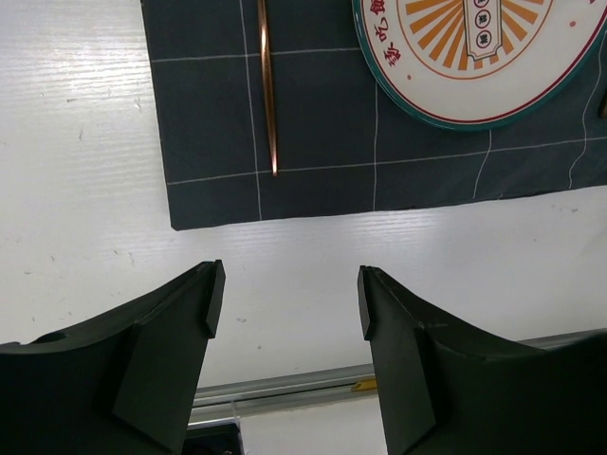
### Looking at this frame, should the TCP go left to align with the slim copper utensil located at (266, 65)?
yes

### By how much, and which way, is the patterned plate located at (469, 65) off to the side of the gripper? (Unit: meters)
0.13 m to the right to line up with the patterned plate located at (469, 65).

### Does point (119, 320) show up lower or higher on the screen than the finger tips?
Point (119, 320) is lower in the photo.

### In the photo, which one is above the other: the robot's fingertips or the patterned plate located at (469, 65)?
In the photo, the patterned plate located at (469, 65) is above the robot's fingertips.

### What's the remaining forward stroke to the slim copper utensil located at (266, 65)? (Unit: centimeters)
Roughly 18 cm.

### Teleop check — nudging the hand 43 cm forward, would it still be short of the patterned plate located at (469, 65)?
no

